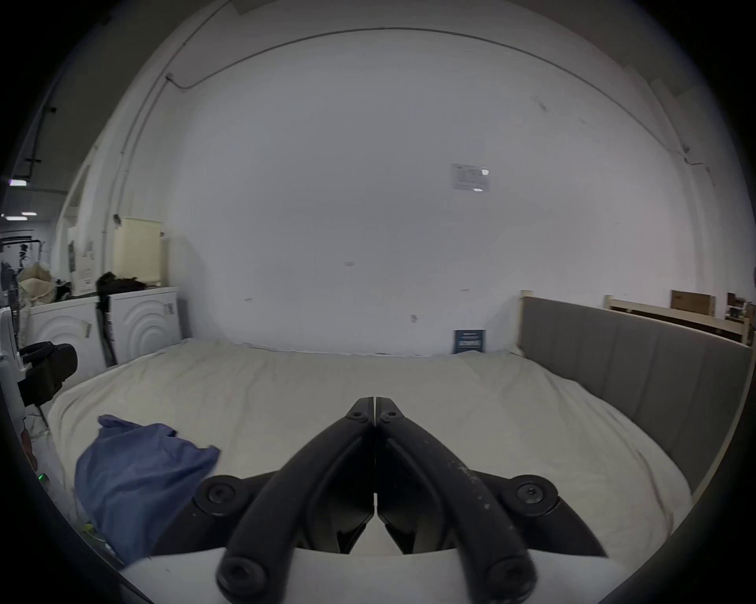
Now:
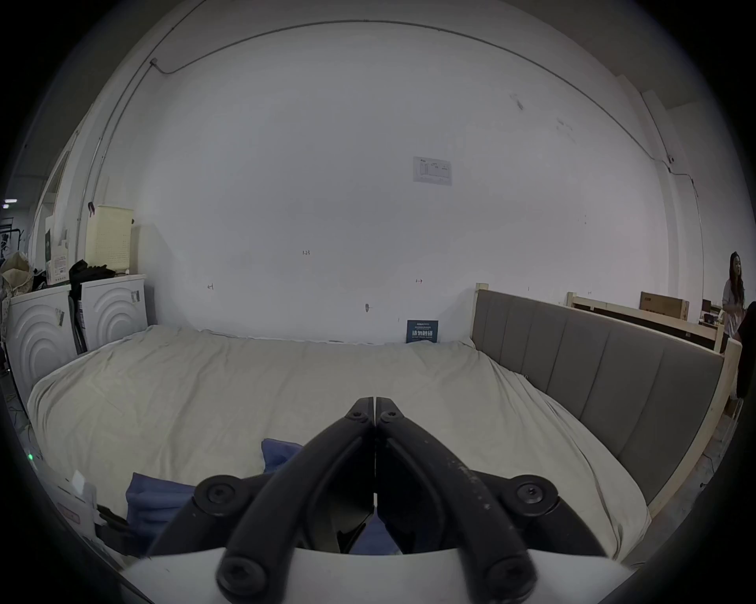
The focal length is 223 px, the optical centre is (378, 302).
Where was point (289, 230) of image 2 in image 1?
[331, 241]
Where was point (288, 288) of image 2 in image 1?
[331, 300]
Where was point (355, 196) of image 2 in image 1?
[397, 205]
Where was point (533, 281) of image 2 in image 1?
[573, 285]
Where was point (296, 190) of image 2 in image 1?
[336, 201]
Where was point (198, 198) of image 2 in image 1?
[232, 210]
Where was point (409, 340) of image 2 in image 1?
[456, 350]
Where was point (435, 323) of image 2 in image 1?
[482, 333]
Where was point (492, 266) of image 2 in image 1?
[534, 272]
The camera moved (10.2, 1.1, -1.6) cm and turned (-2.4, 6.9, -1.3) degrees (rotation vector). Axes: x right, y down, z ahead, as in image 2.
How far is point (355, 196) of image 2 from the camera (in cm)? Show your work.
In image 1: (397, 205)
Lens distortion: too large to triangulate
Estimated depth ≈ 111.2 cm
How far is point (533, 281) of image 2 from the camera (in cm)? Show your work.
In image 1: (573, 285)
Lens distortion: too large to triangulate
Estimated depth ≈ 122.3 cm
